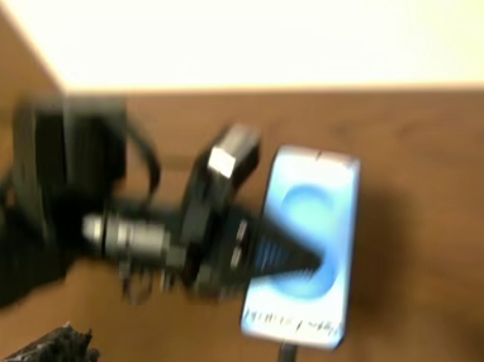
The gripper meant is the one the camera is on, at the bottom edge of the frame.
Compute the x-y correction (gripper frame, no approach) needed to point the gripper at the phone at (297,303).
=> right by 1.3 centimeters / down by 11.6 centimeters
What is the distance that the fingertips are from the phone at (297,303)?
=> 20.8 centimeters
